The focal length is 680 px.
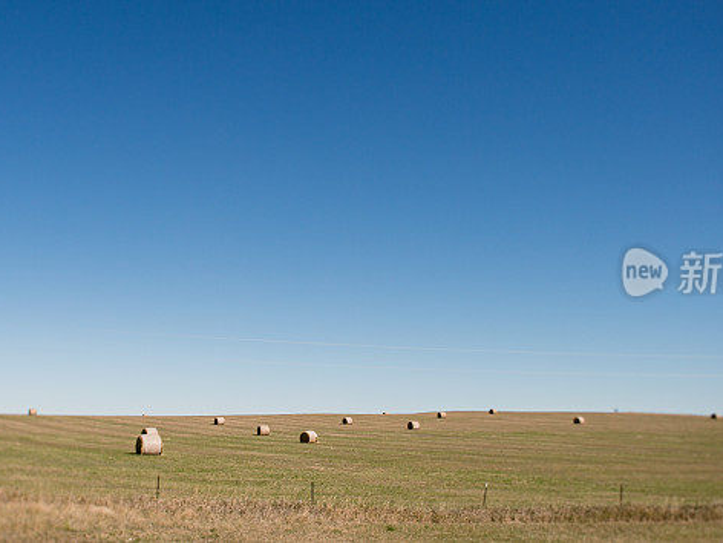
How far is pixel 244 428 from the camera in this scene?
7525cm

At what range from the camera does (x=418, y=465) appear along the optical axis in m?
44.9

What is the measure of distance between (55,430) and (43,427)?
1017 mm

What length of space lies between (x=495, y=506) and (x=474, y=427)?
165ft

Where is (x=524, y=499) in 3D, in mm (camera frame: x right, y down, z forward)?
(7337, 10290, 30906)

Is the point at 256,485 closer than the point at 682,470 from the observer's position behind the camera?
No

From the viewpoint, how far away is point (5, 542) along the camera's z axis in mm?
20792

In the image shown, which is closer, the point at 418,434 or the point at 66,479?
the point at 66,479

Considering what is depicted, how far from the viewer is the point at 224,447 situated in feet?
177

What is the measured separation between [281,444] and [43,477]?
29.9m

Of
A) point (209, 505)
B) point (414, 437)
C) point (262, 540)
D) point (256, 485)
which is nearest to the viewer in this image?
point (262, 540)

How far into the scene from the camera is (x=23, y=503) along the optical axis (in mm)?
24488

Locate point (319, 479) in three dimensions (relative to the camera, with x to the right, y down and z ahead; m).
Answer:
(-2.34, 11.53, 37.73)

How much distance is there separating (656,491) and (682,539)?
19.0 feet

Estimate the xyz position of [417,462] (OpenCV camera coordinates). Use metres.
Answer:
(3.79, 13.05, 46.59)

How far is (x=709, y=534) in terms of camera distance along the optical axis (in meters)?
21.8

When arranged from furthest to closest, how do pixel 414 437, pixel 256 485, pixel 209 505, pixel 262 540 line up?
pixel 414 437 > pixel 256 485 > pixel 209 505 > pixel 262 540

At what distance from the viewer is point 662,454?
105ft

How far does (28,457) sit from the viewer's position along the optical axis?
33690 millimetres

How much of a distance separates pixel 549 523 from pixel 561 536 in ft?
7.65

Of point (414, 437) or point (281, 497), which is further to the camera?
point (414, 437)

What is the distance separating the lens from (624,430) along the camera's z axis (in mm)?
53238

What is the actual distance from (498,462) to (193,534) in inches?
1024
